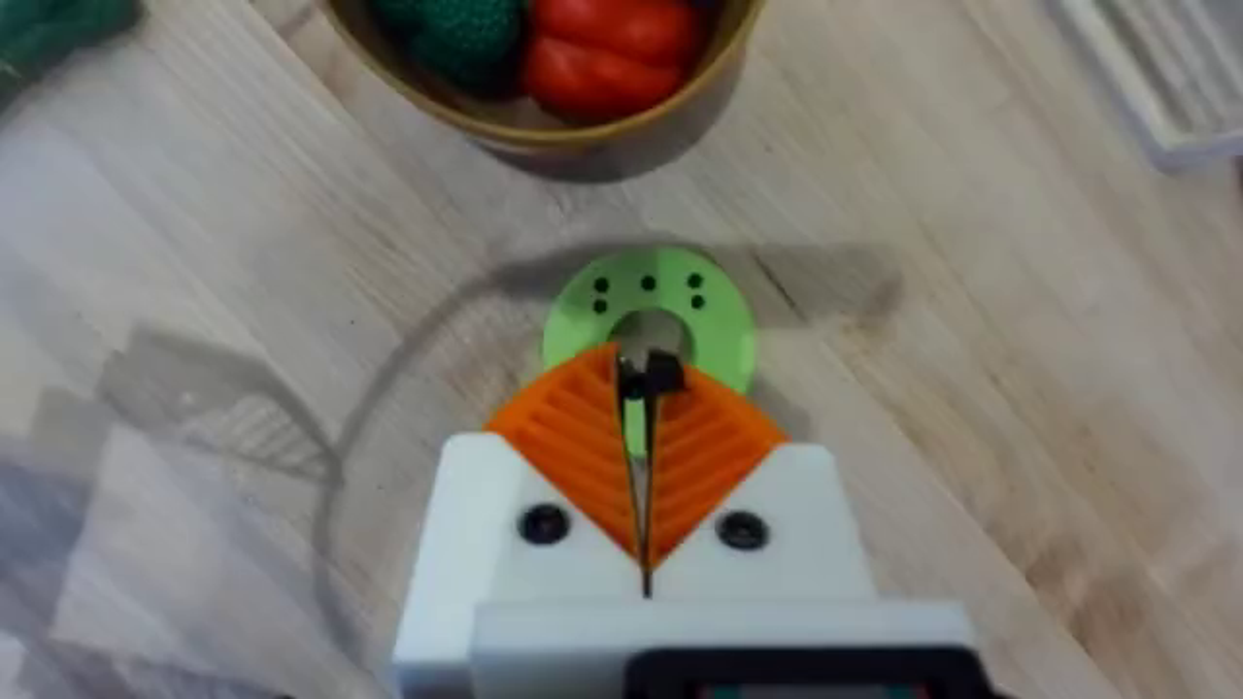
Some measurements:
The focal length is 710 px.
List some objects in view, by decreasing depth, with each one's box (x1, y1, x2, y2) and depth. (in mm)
- white plastic tray: [1051, 0, 1243, 169]; 294 mm
- green ring: [542, 247, 756, 392]; 291 mm
- brown bowl: [324, 0, 763, 151]; 290 mm
- red bell pepper: [522, 0, 703, 120]; 240 mm

